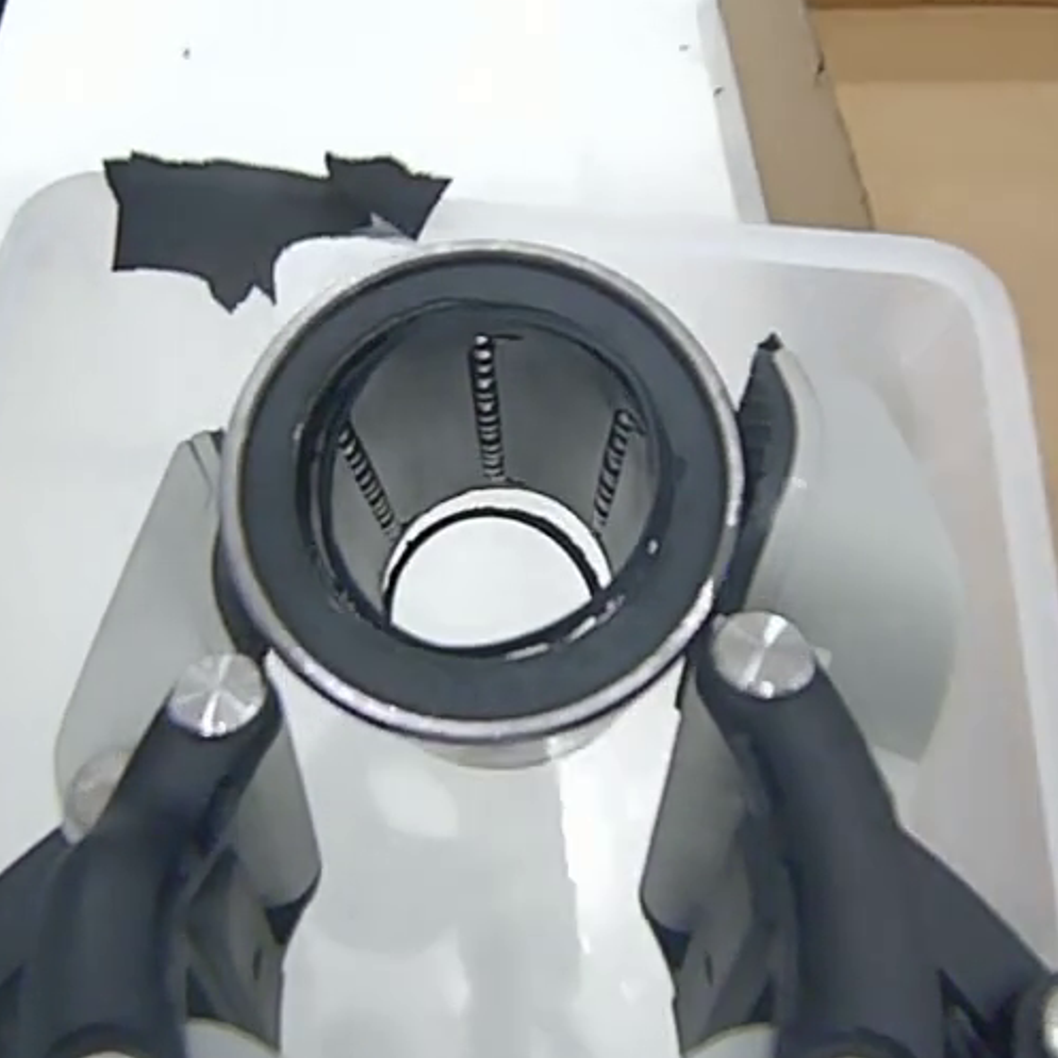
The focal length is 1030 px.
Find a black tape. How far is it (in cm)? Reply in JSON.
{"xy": [262, 216], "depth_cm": 20.5}
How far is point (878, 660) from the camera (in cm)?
9.7
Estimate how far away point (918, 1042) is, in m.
0.063
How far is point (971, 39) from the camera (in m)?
0.369
